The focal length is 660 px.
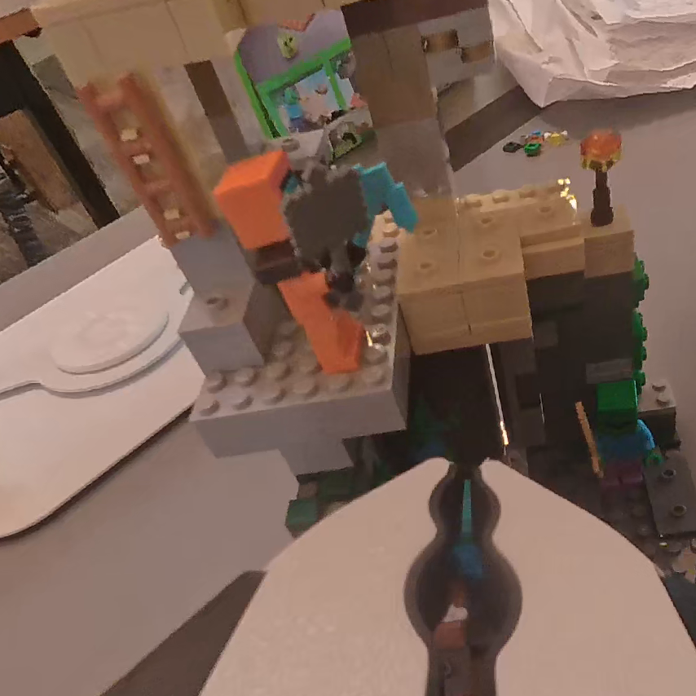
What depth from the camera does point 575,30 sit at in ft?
1.60

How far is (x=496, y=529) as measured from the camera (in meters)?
0.10

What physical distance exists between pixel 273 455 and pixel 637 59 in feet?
1.21

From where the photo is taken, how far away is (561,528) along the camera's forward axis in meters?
0.10

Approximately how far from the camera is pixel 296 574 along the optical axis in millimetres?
92

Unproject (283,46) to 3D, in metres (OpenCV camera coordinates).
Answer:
(-0.030, -0.172, 0.479)

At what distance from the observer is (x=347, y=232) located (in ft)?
0.44

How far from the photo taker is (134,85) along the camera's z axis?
14.9cm

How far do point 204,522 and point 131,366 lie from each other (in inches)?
4.64

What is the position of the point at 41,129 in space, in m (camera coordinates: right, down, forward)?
(-0.655, -0.438, 1.822)

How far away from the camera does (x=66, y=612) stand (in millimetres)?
255

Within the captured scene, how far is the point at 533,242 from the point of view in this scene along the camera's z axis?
0.18m

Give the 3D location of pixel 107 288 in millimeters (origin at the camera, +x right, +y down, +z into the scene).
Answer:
(-136, -25, 448)

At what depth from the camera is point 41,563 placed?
0.920ft
